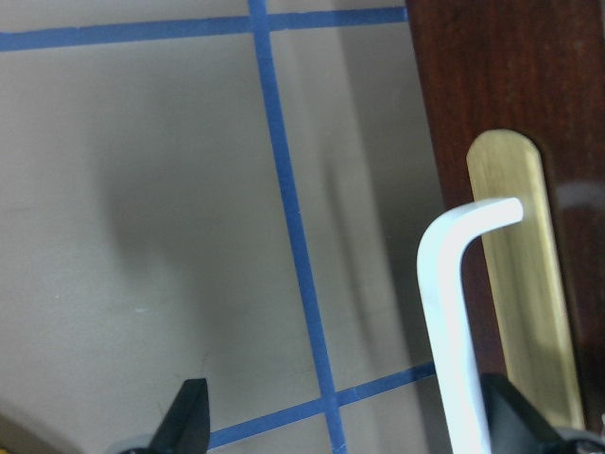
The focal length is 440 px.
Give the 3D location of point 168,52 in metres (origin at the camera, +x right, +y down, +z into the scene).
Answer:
(-0.077, -0.099, 0.246)

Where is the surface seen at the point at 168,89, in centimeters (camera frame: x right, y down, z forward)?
(-7.7, -7.9, 24.7)

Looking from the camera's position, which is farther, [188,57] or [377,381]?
[377,381]

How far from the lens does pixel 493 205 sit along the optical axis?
0.139 metres

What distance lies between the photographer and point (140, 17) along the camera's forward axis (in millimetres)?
241

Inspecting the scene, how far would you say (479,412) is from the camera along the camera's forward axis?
13.2 cm

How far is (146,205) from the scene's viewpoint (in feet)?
0.809

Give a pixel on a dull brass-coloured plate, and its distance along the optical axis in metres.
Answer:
[520, 285], 0.148 metres

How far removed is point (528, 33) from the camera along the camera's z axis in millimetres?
130

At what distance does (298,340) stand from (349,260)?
0.060 metres

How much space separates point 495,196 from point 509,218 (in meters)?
0.012

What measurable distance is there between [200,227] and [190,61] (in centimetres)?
9.5

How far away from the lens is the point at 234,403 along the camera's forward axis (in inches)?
10.47

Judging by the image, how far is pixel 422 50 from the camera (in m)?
0.167

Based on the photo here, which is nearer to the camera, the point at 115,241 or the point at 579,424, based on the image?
the point at 579,424

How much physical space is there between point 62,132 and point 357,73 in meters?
0.176

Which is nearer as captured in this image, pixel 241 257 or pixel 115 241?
pixel 115 241

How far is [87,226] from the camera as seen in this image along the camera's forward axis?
23.8 cm
